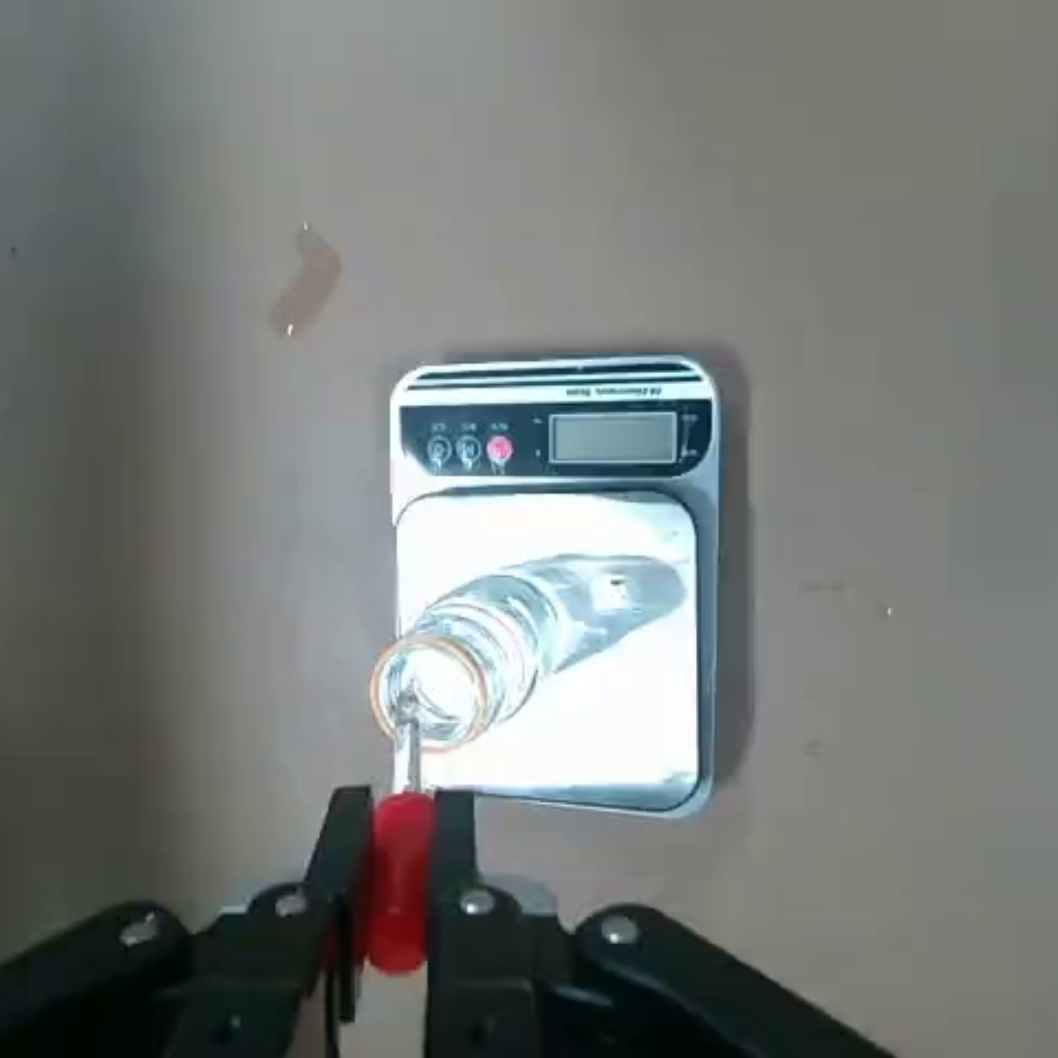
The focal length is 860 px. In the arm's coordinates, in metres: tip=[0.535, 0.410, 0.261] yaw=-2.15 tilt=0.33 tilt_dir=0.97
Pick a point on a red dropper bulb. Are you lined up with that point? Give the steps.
Red dropper bulb: pixel (402, 882)
Going straight down, the gripper lands at: (605, 605)
Error right in the image ≈ 0.007 m (measured parallel to the ground, though from here the point appears left of the landing spot)
Error up in the image ≈ 0.002 m
Image right, in the arm's axes = (cos(yaw), sin(yaw)) = (cos(-2.15), sin(-2.15)) = (-0.547, -0.837)
Image up, in the arm's axes = (-sin(yaw), cos(yaw)) = (0.837, -0.547)
Move = error right × image right + error up × image up = 0.007 × (-0.547, -0.837) + 0.002 × (0.837, -0.547) = (-0.002, -0.007) m
Goal = tip + move = (0.535, 0.410) + (-0.002, -0.007) = (0.533, 0.403) m
Length of the move = √((-0.002)² + (-0.007)²) = 0.007 m
Lined up (within 0.02 m)? 0.007 < 0.02, so yes
